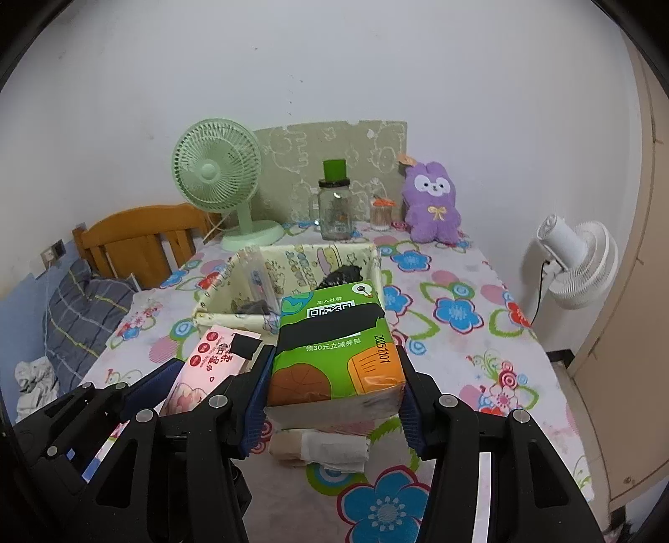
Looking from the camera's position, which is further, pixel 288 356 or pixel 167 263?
pixel 167 263

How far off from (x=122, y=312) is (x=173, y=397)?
35.21 inches

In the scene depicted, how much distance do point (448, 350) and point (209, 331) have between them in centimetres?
27.4

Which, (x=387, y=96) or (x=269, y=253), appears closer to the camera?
(x=269, y=253)

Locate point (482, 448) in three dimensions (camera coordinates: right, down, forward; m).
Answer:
(0.049, 0.053, 0.061)

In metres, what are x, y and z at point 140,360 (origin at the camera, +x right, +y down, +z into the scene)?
(-0.295, 0.113, 0.303)

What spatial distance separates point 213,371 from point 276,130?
0.658 m

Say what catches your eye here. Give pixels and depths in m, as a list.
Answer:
- green tissue pack (335, 351): 0.100 m

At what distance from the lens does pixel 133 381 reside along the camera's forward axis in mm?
267

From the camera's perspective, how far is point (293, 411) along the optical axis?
0.287 feet

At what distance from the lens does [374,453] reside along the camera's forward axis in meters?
0.201

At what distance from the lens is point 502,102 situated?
1.475 feet

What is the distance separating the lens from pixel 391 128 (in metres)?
0.558

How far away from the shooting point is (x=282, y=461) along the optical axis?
0.198 meters

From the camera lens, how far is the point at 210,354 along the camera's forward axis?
0.142 m

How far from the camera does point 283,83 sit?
50.7 cm

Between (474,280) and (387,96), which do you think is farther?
(387,96)

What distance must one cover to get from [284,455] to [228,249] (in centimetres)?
51.7
